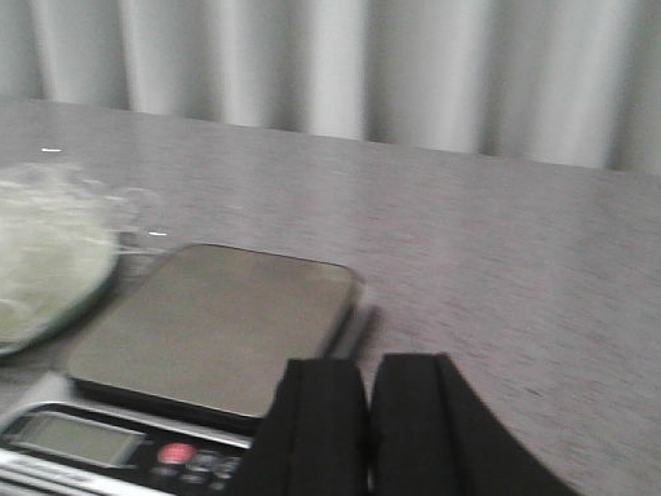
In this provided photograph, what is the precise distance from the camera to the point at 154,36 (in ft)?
2.53

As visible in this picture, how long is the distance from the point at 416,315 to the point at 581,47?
1.227 ft

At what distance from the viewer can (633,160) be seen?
2.205ft

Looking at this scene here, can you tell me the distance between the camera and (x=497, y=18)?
64.9 cm

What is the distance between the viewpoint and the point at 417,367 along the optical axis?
104 mm

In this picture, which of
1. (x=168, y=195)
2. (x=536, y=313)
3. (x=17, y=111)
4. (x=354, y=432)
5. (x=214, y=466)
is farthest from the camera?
(x=17, y=111)

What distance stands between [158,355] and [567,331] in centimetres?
26.2

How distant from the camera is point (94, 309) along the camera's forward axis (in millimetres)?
441

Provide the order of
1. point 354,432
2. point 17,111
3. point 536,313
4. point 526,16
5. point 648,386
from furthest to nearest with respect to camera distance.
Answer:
point 17,111, point 526,16, point 536,313, point 648,386, point 354,432

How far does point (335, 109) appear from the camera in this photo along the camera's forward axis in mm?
735

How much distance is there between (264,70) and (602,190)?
0.40 meters

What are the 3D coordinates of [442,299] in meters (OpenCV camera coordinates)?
(0.080, 0.037, 0.456)

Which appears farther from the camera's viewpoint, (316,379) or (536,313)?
(536,313)

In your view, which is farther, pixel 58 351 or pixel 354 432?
pixel 58 351

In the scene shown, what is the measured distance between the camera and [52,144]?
0.68 metres

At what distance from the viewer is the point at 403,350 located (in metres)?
0.41

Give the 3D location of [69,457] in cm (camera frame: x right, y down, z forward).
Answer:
(-12.3, 9.9, 31.0)

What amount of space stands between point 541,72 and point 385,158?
19.1 centimetres

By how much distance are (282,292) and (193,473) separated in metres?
0.13

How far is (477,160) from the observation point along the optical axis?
0.67 m

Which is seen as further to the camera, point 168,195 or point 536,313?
point 168,195

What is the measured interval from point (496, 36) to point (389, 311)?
370mm

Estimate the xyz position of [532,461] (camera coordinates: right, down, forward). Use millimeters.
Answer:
(25, 26, 78)
